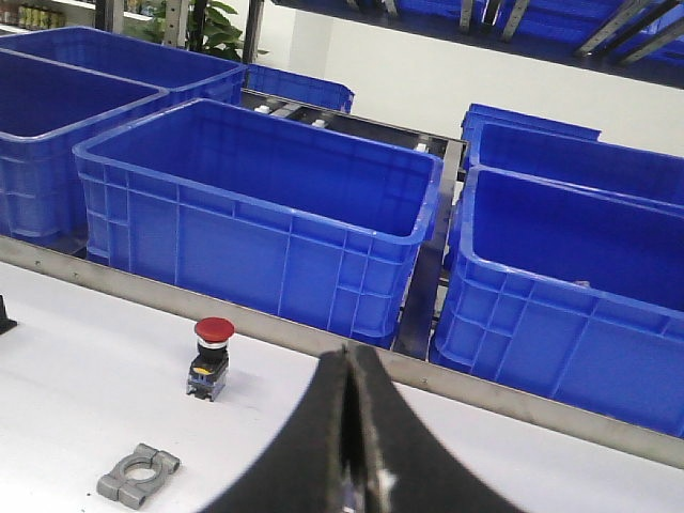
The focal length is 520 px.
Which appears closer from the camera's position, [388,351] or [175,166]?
[388,351]

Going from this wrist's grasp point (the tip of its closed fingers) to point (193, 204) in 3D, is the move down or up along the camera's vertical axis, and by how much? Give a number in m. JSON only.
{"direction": "up", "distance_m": 0.078}

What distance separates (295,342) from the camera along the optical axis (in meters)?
0.650

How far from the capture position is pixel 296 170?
0.892 m

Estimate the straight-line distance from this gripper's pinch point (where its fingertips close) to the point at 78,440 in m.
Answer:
0.430

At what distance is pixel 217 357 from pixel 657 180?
96.2 cm

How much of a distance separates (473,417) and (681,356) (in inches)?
8.70

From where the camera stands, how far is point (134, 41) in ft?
4.009

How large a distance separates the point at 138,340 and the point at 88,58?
0.933 meters

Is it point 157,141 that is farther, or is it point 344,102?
point 344,102

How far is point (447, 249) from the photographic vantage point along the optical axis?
0.893 m

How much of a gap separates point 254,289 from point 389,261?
17.7 centimetres

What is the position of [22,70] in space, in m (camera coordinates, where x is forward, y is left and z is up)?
(0.937, 0.557, 0.308)

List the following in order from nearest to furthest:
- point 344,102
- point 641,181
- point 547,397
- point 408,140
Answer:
point 547,397, point 641,181, point 408,140, point 344,102

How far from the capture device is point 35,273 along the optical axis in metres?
0.700

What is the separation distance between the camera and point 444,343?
0.620 metres

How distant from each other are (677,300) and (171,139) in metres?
0.830

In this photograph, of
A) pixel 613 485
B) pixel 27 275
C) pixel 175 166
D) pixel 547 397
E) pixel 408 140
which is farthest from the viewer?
pixel 408 140

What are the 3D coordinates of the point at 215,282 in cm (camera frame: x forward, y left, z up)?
(65.9, 15.4, -4.8)

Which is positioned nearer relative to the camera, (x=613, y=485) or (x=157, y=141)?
(x=613, y=485)

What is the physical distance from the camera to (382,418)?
0.083 metres

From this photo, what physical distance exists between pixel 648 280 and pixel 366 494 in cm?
89.7

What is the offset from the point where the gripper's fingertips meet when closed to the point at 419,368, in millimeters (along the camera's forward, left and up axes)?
(506, -92, -114)

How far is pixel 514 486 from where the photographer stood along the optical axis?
0.509 metres

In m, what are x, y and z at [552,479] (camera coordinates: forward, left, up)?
(0.529, -0.213, -0.234)

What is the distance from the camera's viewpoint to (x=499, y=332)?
1.917ft

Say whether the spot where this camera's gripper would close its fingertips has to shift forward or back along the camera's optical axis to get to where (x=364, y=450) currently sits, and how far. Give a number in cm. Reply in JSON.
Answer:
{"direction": "back", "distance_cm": 3.9}
